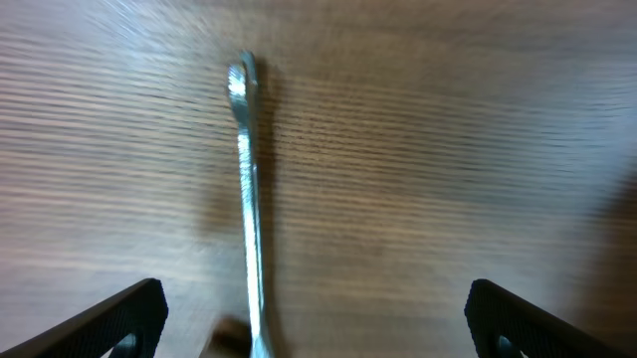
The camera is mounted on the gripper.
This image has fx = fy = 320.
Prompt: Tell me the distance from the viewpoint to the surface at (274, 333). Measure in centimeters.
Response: around 13.2 cm

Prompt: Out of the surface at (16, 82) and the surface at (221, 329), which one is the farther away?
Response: the surface at (221, 329)

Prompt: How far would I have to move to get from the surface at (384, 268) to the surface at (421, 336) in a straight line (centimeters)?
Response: around 3.8 cm

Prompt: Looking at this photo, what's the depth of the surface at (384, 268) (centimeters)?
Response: around 12.5 cm

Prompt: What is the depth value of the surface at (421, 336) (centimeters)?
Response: around 13.6 cm

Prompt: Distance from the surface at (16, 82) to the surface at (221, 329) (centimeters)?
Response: around 11.1 cm

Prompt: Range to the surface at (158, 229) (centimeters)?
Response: around 11.6 cm

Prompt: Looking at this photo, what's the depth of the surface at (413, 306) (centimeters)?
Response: around 13.1 cm

